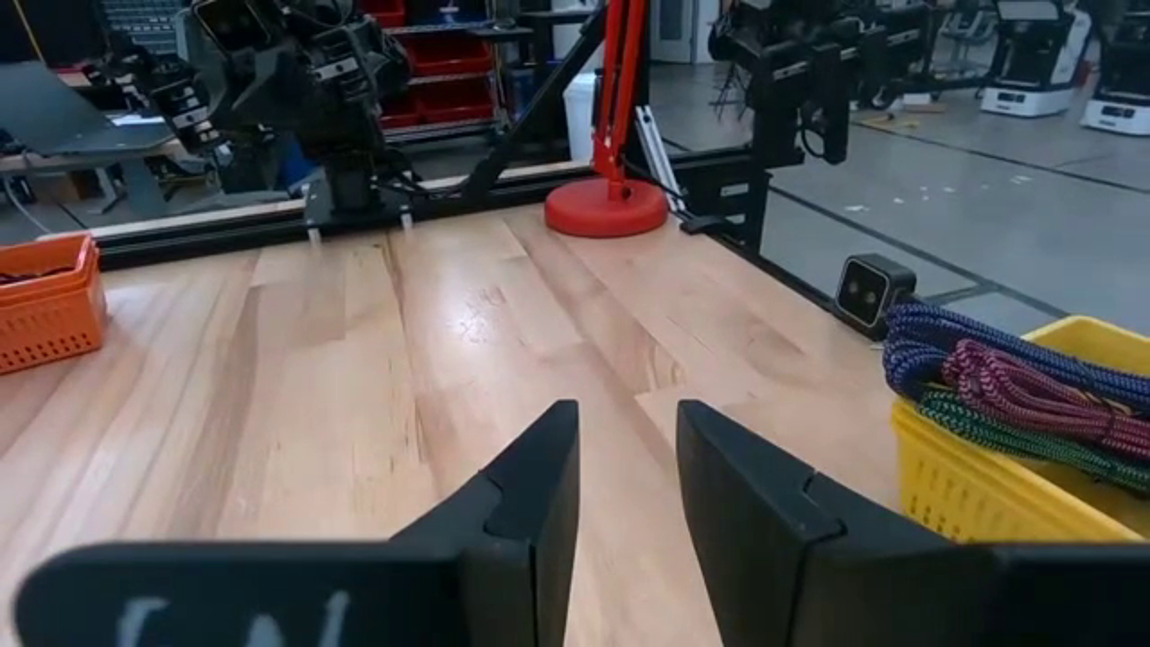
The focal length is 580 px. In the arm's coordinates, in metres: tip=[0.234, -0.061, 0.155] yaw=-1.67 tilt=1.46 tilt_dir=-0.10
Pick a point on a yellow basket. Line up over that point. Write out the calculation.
Yellow basket: at (980, 495)
Spot straight below the gripper: below the picture
Offset right in the picture ~ 0.151 m
Offset up in the picture ~ 0.095 m
Picture right, in the arm's axes = (cos(yaw), sin(yaw)) = (cos(-1.67), sin(-1.67)) = (-0.099, -0.995)
Picture up, in the arm's axes = (-sin(yaw), cos(yaw)) = (0.995, -0.099)
Move = offset right * picture right + offset up * picture up = 0.151 * (-0.099, -0.995) + 0.095 * (0.995, -0.099) = (0.080, -0.160) m
Goal = tip + move = (0.234, -0.061) + (0.080, -0.160) = (0.314, -0.221) m
Distance to move = sqrt(0.080**2 + (-0.160)**2) = 0.179 m
Lined up before the move (within 0.02 m)? 0.179 >= 0.02, so no
